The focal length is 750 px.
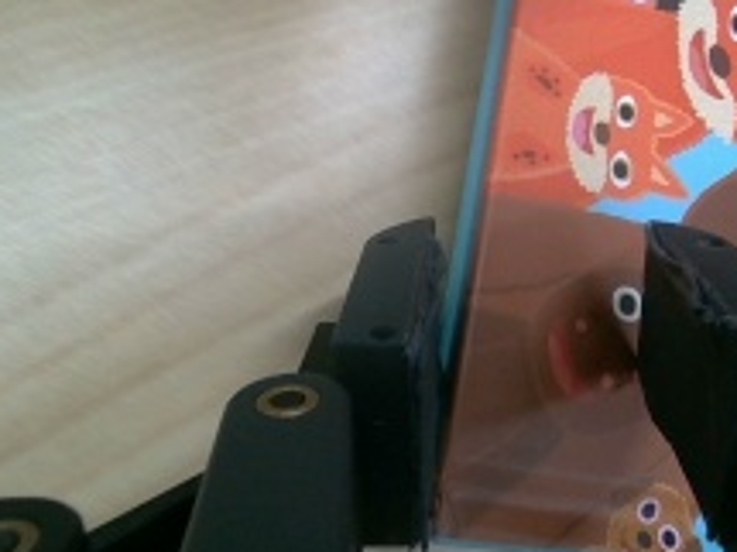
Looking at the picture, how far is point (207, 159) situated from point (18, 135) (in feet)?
0.08

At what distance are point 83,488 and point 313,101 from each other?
0.07 m

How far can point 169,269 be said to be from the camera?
11.0cm

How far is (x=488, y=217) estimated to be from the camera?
10.1cm

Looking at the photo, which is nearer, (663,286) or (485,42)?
(663,286)

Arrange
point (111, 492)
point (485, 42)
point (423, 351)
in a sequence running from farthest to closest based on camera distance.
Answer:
point (485, 42)
point (111, 492)
point (423, 351)

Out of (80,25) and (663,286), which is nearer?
(663,286)

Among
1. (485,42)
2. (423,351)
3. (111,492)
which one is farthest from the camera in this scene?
(485,42)

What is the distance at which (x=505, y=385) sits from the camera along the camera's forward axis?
0.10 meters

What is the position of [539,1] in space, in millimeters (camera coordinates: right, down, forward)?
(27, -42, 112)

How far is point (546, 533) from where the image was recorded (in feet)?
0.32

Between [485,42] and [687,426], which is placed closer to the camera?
[687,426]

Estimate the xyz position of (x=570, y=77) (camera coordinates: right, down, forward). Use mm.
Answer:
(31, -31, 111)

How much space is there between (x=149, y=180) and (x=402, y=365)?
0.183 ft

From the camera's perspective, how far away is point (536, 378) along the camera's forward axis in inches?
3.91

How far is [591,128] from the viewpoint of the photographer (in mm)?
111

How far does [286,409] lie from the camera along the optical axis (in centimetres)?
7.4

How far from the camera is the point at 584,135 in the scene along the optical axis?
110 millimetres

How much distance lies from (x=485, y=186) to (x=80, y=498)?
68 millimetres

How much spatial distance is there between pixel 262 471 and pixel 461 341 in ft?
0.14

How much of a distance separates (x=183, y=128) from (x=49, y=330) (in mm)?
34

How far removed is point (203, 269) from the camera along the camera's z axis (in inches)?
4.40

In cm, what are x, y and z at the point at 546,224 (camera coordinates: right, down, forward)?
(2.6, -0.7, 10.4)
